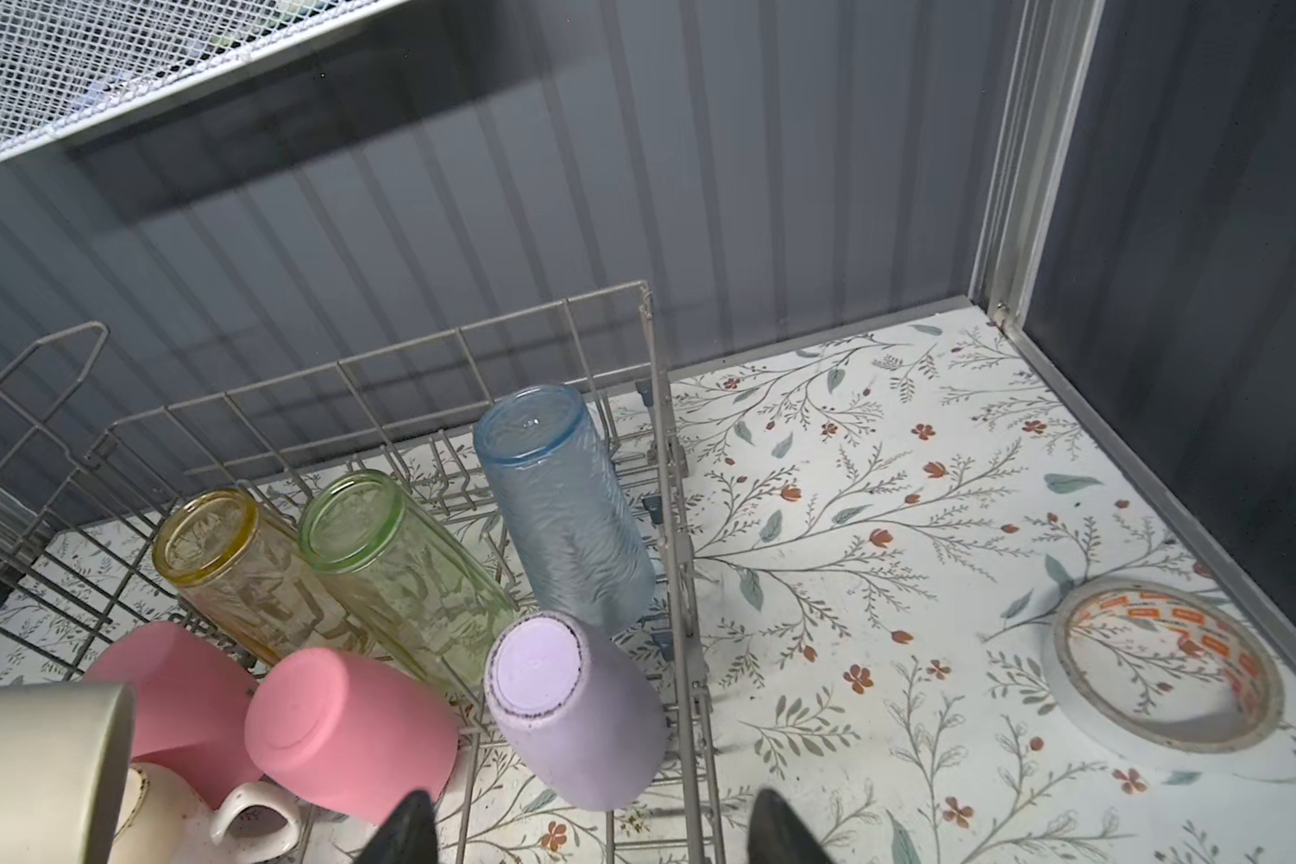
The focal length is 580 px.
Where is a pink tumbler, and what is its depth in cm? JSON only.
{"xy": [349, 733], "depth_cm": 28.6}
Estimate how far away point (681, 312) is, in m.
0.60
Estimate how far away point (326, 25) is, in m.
0.33
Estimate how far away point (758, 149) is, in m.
0.49
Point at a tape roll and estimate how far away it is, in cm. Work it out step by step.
Location: (1167, 683)
Opposite edges: (1145, 765), (1184, 592)
Size in pixels = sqrt((1184 - 1145)**2 + (765 - 592)**2) = 177 px
Real size ~ 9.5 cm
Depth = focal length * real size / size in pixels = 580 * 9.5 / 177 = 31.1 cm
